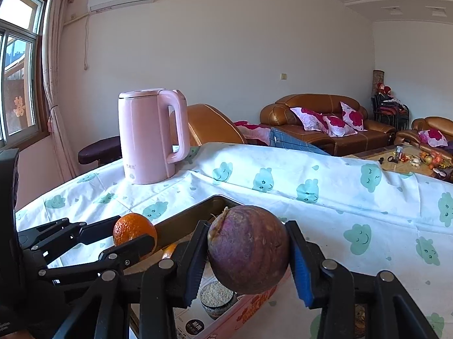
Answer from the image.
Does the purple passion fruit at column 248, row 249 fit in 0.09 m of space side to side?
Yes.
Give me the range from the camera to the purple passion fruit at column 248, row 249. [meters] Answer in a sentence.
The camera is separated from the purple passion fruit at column 248, row 249 by 0.084 m.
